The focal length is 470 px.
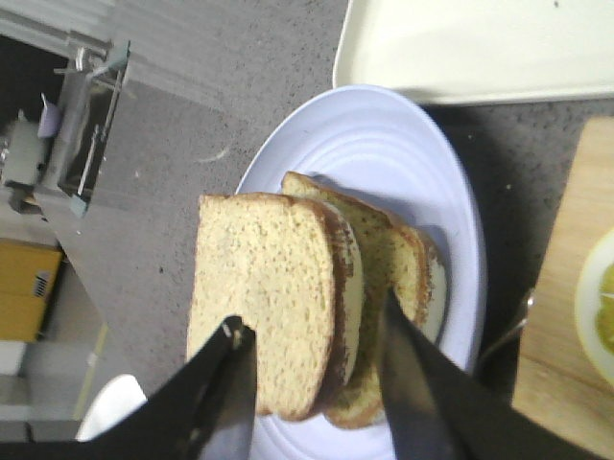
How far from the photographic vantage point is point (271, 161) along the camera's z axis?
313 millimetres

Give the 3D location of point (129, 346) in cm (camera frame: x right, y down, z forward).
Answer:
(-18.4, 13.5, 50.2)

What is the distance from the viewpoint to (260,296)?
239mm

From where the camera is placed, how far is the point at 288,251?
230mm

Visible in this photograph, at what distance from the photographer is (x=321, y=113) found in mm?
269

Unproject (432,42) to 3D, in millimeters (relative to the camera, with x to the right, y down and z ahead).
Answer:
(65, -89, 240)

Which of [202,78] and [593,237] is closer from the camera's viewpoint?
[593,237]

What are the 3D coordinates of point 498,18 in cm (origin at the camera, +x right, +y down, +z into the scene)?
(8.5, -8.8, 20.9)

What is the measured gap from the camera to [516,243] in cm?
18.4

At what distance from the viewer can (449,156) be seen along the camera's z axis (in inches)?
7.19

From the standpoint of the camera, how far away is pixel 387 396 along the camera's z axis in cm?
8.5

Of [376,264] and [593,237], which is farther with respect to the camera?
[376,264]

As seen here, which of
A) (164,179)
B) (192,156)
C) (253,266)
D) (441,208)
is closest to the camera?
(441,208)

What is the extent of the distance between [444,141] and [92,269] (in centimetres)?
64.5

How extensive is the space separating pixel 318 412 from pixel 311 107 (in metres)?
0.161

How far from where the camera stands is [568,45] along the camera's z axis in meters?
0.180

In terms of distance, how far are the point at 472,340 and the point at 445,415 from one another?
107 mm

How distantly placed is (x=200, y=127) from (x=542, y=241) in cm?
37.2

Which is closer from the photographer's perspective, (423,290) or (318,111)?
(423,290)

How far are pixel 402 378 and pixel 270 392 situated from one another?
14.6 cm

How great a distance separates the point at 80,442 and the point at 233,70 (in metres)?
0.418

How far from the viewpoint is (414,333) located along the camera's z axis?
9.7 centimetres

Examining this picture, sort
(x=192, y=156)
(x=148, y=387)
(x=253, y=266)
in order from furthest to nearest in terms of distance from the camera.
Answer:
(x=192, y=156) → (x=148, y=387) → (x=253, y=266)
